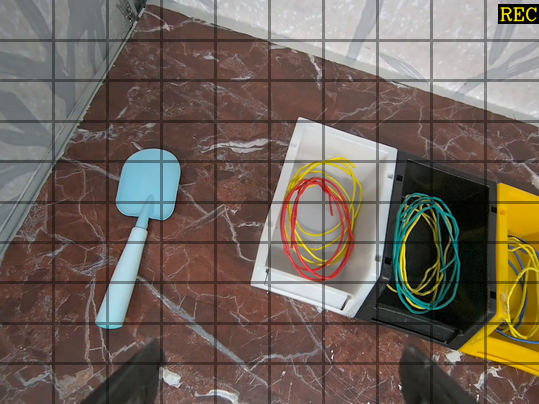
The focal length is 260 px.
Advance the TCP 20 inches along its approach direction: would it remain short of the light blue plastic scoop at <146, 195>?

no

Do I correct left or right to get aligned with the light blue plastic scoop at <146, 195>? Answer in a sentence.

The lateral correction needed for the light blue plastic scoop at <146, 195> is to the left.

